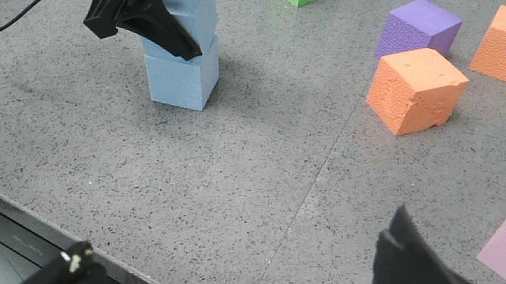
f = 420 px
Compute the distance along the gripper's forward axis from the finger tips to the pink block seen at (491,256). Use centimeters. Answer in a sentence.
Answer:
Looking down the gripper's axis, the fingertips are behind the pink block seen at (491,256) by 19 cm.
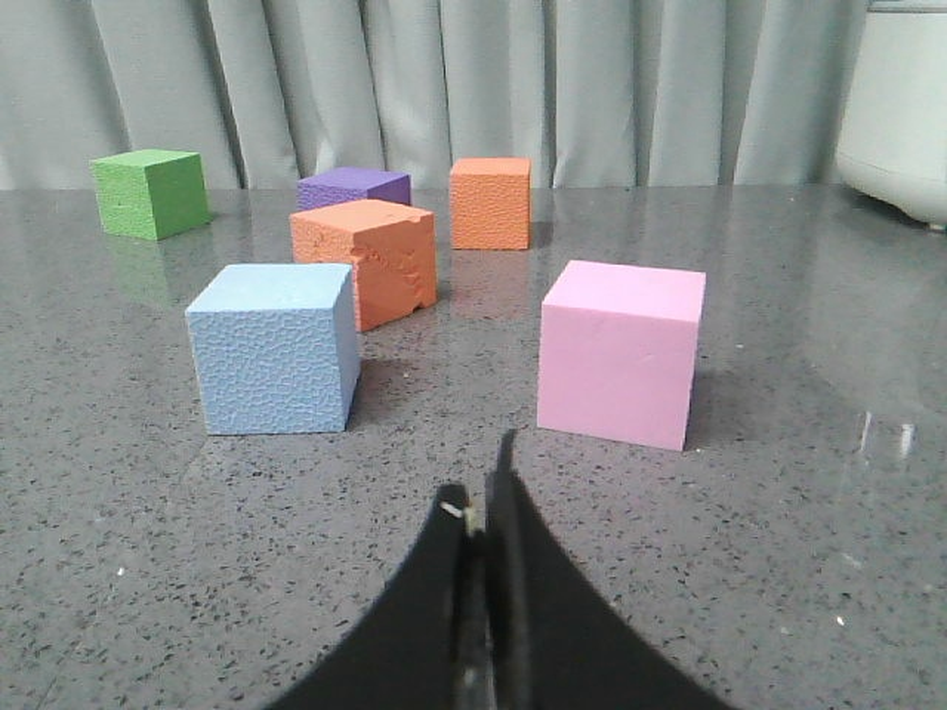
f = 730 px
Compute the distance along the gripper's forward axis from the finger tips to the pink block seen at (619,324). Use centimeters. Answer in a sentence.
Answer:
Looking down the gripper's axis, the fingertips are behind the pink block seen at (619,324) by 18 cm.
